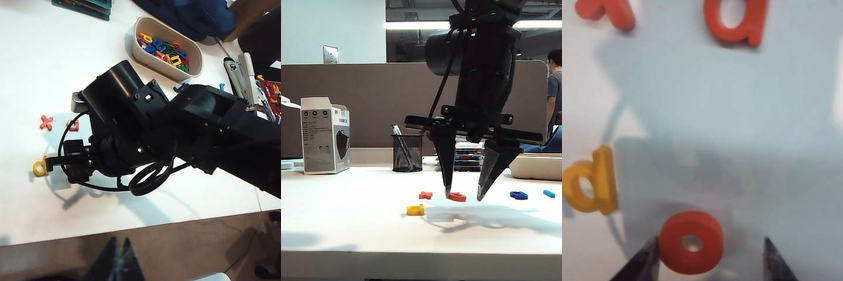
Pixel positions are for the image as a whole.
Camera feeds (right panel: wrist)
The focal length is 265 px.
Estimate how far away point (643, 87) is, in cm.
10.5
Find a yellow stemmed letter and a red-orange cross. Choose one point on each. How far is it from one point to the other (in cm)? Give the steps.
Yellow stemmed letter: at (591, 181), depth ≈ 11.7 cm
Red-orange cross: at (606, 10), depth ≈ 9.3 cm
Offset in the image plane ≈ 6.6 cm
Depth offset = 11.7 - 9.3 = 2.4 cm
Total distance = √(offset in the image plane² + depth offset²) = √(6.6² + 2.4²) = 7.0 cm
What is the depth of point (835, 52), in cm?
9.2
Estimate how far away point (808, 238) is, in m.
0.117
